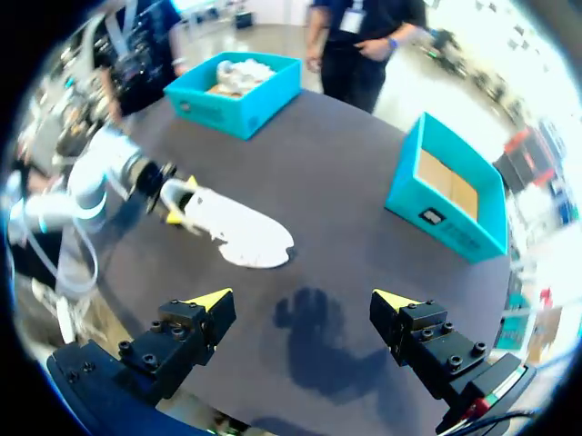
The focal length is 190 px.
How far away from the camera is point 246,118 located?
423mm

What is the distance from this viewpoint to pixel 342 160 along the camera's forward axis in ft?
1.576

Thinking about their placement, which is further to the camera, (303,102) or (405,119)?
(405,119)

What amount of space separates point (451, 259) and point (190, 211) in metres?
0.634

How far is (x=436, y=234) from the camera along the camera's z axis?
16.10 inches

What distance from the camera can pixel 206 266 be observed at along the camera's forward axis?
1.216 ft

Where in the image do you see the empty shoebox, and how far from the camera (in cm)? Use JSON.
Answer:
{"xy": [436, 222], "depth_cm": 37.2}

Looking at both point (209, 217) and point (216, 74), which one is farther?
point (216, 74)

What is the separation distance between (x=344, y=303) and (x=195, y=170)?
1.622ft

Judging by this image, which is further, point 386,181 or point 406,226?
point 386,181

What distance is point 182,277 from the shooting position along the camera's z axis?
0.357 m

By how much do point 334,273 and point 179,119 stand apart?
72.4 cm

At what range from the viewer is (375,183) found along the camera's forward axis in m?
0.464

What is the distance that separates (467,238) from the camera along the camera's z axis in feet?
1.115

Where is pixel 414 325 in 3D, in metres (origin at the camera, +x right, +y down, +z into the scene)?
(0.048, 0.044, 0.064)

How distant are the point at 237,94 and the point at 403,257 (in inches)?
28.97

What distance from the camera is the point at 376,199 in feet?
1.474

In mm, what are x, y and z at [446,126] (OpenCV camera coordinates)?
(421, -286, 395)
